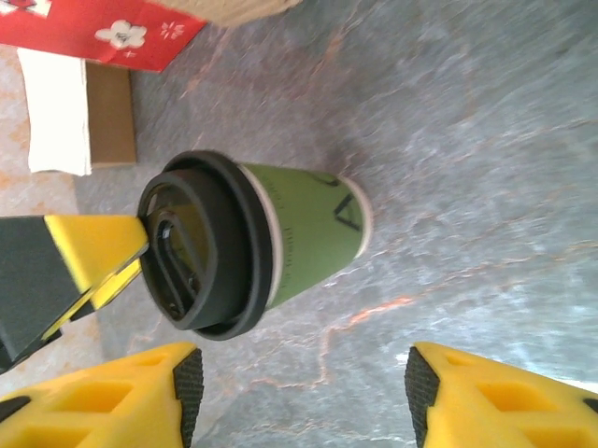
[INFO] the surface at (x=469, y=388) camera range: 2.6 in.
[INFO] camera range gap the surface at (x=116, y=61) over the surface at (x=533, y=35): 6.7 in.
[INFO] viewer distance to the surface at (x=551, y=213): 6.7 in.
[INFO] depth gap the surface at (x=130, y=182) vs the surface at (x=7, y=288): 12.4 in.
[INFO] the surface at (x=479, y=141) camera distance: 7.3 in.
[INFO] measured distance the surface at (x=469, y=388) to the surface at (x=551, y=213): 5.4 in.
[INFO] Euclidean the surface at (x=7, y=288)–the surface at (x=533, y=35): 9.8 in.
